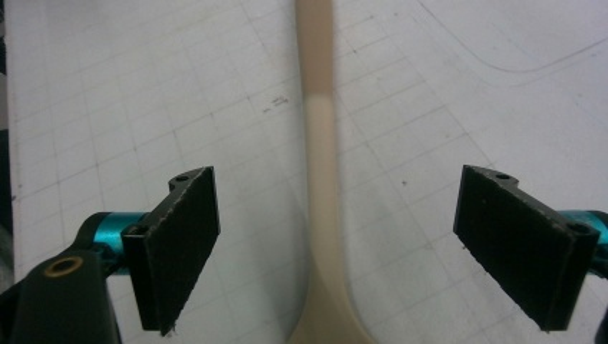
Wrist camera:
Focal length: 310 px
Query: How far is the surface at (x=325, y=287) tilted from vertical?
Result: 89°
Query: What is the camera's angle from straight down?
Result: 24°
